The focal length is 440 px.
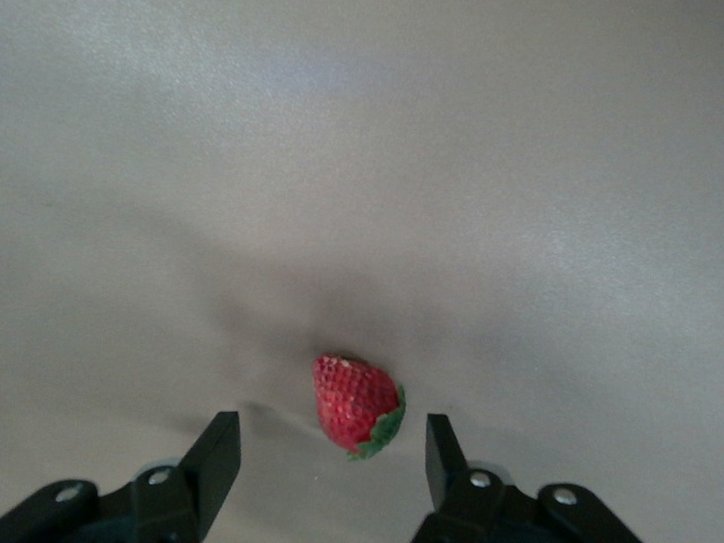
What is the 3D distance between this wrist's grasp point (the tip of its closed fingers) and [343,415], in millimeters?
22

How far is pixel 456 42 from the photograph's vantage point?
147 mm

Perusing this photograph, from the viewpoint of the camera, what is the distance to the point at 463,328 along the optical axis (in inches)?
6.52

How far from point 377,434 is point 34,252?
0.438ft

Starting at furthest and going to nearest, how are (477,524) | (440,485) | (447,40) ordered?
(447,40)
(440,485)
(477,524)

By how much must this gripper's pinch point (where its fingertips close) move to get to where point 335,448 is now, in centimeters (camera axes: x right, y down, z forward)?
(-0.1, 0.9, 0.7)

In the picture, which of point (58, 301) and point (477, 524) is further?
point (58, 301)

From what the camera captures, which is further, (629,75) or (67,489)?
(629,75)

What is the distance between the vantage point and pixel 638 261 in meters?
0.166

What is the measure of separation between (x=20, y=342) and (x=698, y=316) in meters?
0.256

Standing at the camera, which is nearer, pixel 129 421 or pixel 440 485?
pixel 440 485

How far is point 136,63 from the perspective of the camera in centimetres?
14.1

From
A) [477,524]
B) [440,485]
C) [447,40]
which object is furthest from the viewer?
[447,40]

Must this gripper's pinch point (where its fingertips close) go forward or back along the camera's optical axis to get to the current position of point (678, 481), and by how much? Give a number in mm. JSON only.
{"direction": "forward", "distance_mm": 21}

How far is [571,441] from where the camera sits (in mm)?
178

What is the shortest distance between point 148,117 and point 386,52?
0.082m

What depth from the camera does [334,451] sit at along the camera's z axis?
171mm

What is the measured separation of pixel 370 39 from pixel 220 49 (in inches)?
1.95

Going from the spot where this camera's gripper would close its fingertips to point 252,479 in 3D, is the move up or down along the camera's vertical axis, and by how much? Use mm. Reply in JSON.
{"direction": "down", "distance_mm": 21}

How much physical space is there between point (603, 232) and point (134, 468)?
200 mm

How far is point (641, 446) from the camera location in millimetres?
181

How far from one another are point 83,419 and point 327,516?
0.101m

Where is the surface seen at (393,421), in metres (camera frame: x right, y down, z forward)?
(0.010, 0.051, 0.151)

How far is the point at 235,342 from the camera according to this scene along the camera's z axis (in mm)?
160

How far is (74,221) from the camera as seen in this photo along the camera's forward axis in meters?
0.148

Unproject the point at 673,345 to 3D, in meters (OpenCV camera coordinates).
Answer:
(0.124, 0.029, 0.173)

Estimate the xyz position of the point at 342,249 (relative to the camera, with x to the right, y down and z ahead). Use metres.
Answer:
(-0.008, -0.009, 0.157)
